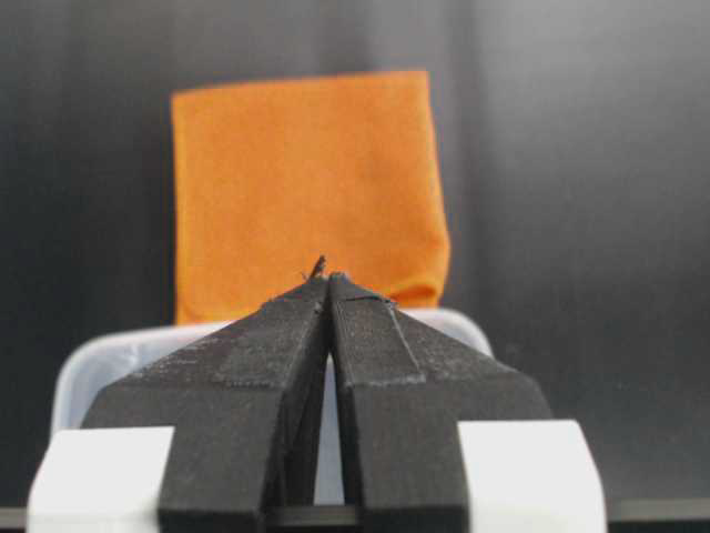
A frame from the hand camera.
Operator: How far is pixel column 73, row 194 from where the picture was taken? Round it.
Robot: 42 centimeters
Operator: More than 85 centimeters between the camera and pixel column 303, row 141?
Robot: No
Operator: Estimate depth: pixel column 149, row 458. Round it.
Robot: 8 centimeters
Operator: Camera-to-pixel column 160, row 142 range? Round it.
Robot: 43 centimeters
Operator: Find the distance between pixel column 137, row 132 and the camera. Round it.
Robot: 43 centimeters
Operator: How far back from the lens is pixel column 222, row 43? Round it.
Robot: 45 centimeters
